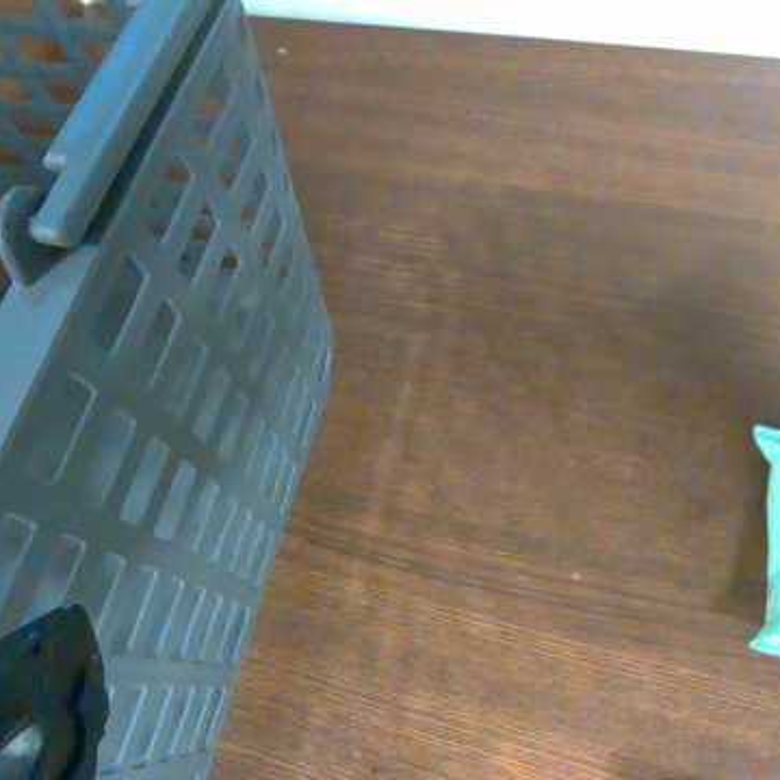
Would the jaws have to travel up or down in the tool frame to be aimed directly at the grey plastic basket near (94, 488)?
down
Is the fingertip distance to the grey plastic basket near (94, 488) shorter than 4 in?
no
